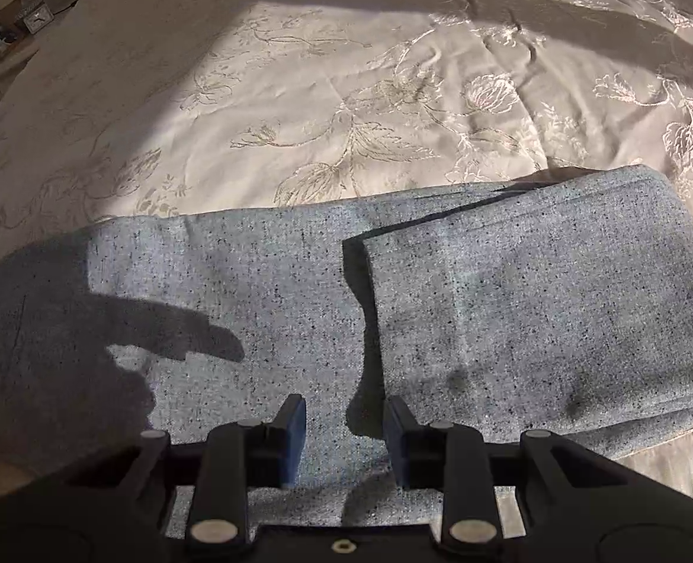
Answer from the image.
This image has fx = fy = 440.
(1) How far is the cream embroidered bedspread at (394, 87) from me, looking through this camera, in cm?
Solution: It's 33.9 centimetres away.
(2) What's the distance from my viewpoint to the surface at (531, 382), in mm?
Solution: Around 199 millimetres.
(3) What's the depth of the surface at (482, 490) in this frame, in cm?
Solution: It's about 6.6 centimetres away.
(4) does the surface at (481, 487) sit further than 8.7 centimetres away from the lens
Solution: nope
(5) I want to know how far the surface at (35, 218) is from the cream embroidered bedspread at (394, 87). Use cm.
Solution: It's about 33.9 centimetres.
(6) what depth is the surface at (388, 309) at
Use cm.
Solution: Around 23.2 centimetres.
